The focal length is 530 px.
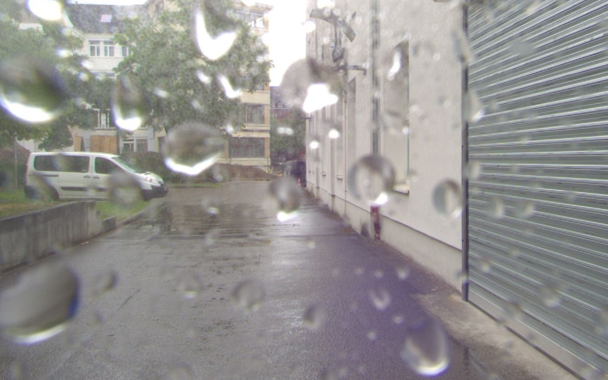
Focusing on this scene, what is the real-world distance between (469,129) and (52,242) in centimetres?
722

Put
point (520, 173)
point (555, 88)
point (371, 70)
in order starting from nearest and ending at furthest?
1. point (555, 88)
2. point (520, 173)
3. point (371, 70)

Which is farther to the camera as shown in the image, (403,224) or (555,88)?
(403,224)

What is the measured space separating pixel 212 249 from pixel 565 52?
278 inches

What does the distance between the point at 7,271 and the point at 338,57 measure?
260 inches

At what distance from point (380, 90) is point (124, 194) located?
502 inches

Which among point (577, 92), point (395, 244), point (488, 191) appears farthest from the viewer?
point (395, 244)

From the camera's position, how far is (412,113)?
9288 millimetres

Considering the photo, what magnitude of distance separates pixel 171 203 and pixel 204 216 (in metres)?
4.36

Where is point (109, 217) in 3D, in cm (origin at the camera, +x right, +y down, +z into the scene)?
(-492, 68, 1374)

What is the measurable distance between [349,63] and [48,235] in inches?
297

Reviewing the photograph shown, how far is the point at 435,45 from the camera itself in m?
6.66

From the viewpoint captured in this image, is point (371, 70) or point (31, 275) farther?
point (371, 70)

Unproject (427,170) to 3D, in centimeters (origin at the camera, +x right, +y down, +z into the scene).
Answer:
(168, -25, 709)

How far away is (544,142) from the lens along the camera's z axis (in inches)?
160

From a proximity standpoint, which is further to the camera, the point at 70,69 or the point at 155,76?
the point at 155,76

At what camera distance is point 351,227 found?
12.5 metres

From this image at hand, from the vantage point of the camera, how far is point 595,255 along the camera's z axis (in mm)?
3466

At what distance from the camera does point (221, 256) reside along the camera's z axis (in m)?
8.78

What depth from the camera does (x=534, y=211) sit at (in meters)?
4.28

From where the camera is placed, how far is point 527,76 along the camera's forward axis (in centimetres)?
428

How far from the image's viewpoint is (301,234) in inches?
454

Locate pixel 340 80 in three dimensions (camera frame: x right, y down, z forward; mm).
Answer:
(1013, -2862, 14277)
